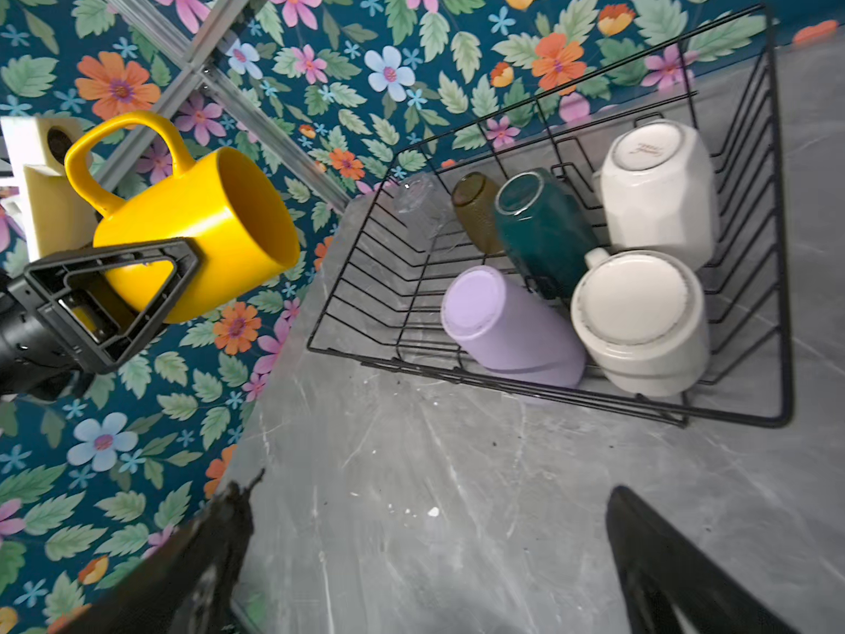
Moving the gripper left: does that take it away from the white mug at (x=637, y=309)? Yep
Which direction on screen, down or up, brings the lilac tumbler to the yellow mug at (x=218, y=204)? Up
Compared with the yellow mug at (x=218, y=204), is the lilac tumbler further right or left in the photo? Right
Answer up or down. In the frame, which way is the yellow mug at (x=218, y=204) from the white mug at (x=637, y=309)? Up
